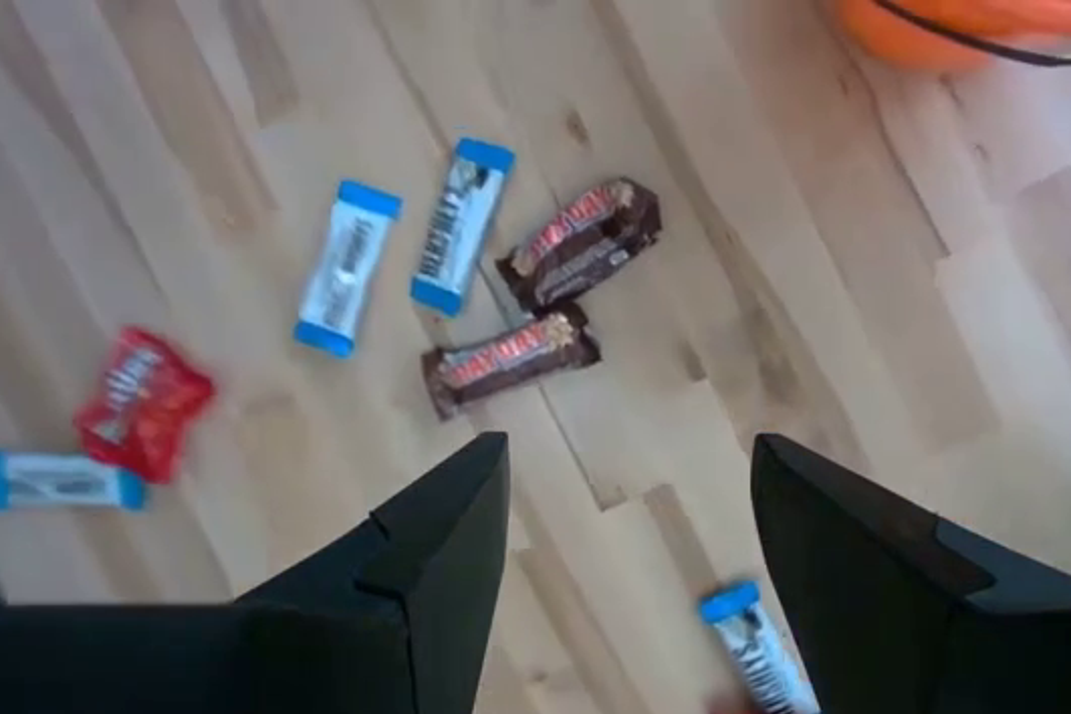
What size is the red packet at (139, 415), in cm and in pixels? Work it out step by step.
True size ≈ 7.2 cm
Endpoints: (114, 464), (174, 349)
Size in the image = √((174 − 114)² + (464 − 349)²) = 130 px
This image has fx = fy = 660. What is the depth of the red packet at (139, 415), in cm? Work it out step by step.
Distance = focal length × true size ÷ size in the image = 660 × 7.2 ÷ 130 = 36.6 cm
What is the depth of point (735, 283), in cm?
35.8
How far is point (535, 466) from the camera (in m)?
0.373
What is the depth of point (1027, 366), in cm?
35.0
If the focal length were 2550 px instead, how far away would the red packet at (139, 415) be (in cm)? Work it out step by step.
Distance = focal length × true size ÷ size in the image = 2550 × 7.2 ÷ 130 = 141.2 cm
